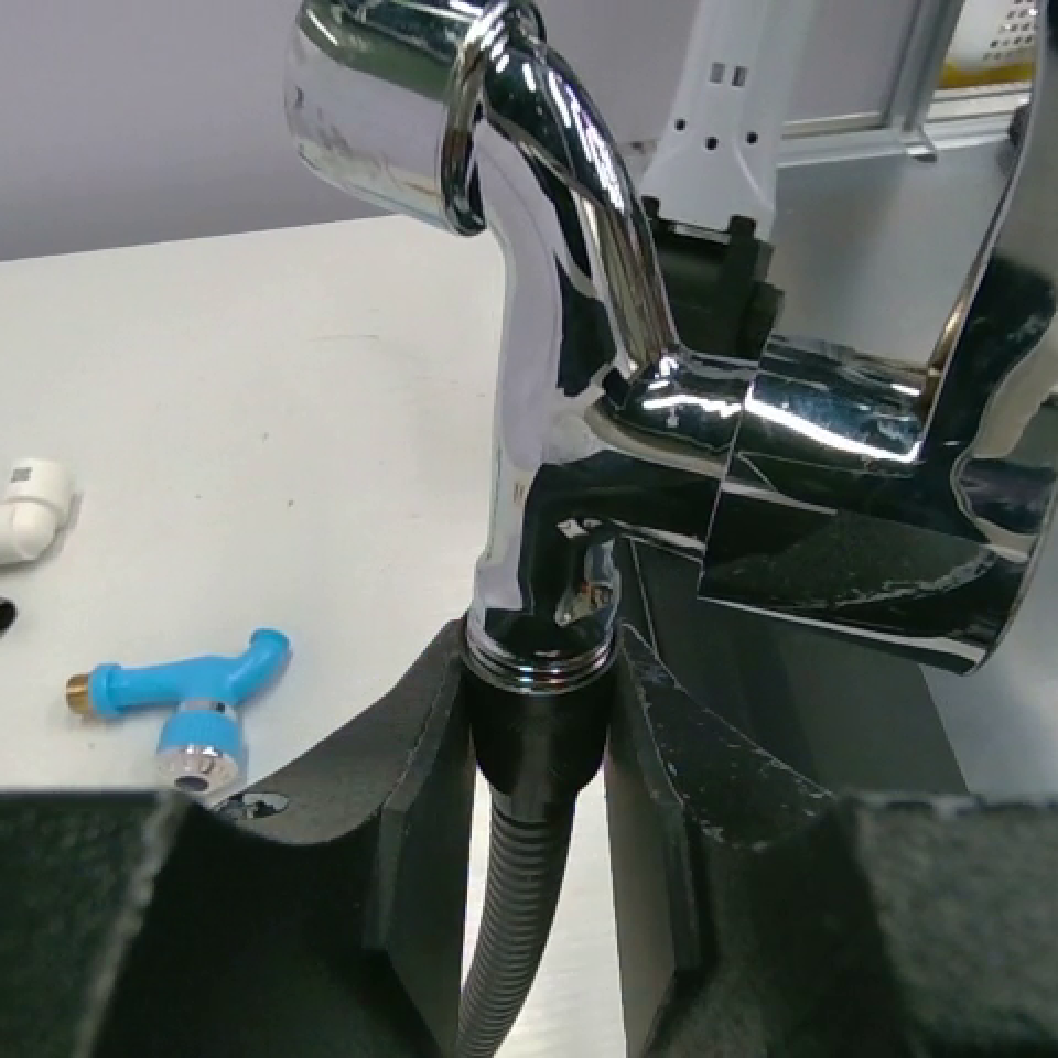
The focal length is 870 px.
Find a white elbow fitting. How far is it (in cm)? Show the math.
Position in the image: (1, 534)
Edges: (2, 499), (49, 546)
Span in the image = √((49 − 2)² + (546 − 499)²) = 66 px
True span ≈ 3.6 cm
Depth = focal length × true span ÷ span in the image = 870 × 3.6 ÷ 66 = 47.5 cm
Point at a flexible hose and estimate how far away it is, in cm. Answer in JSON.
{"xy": [525, 849], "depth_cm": 13.1}
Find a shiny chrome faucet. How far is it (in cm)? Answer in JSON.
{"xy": [851, 494], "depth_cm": 8.4}
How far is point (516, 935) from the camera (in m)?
0.138
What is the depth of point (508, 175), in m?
0.084
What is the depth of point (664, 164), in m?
0.404
